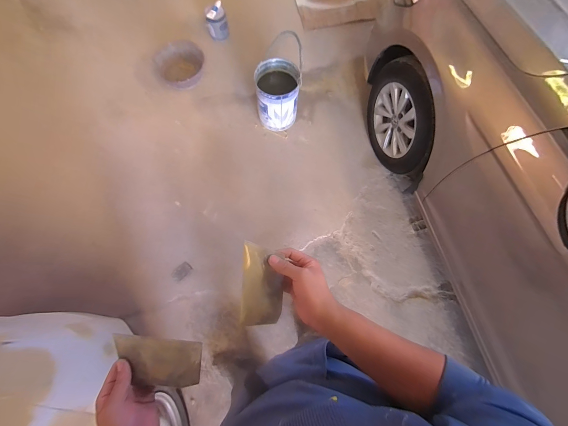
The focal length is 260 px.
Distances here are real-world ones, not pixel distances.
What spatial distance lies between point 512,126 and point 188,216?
1599mm

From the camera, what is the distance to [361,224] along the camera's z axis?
1688 millimetres

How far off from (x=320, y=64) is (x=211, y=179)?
48.07 inches

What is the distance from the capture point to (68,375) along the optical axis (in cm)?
81.4

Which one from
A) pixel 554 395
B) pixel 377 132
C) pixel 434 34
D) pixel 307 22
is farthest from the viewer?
pixel 307 22

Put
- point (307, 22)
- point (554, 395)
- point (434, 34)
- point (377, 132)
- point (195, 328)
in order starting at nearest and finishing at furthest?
point (554, 395) < point (434, 34) < point (195, 328) < point (377, 132) < point (307, 22)

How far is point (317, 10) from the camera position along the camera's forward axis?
204.0cm

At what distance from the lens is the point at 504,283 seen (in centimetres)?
114.3

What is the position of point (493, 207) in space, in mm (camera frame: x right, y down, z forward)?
(905, -23, 1102)

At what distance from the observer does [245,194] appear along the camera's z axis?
162.3cm

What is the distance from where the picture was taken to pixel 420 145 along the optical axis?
129.5cm

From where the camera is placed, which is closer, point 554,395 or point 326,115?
point 554,395

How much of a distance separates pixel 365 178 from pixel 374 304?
31.47 inches

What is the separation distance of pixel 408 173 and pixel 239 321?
1.285m

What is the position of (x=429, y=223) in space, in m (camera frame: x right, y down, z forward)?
(0.829, 0.058, 1.459)

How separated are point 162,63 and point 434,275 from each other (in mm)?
2277

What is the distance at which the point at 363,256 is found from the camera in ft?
5.232

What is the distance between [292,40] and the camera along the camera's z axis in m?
1.423

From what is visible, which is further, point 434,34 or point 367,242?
point 367,242

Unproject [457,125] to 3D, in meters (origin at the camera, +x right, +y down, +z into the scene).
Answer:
(0.706, -0.356, 1.039)

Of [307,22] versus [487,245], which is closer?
[487,245]

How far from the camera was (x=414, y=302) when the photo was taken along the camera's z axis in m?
1.540

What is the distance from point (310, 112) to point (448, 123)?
950 millimetres
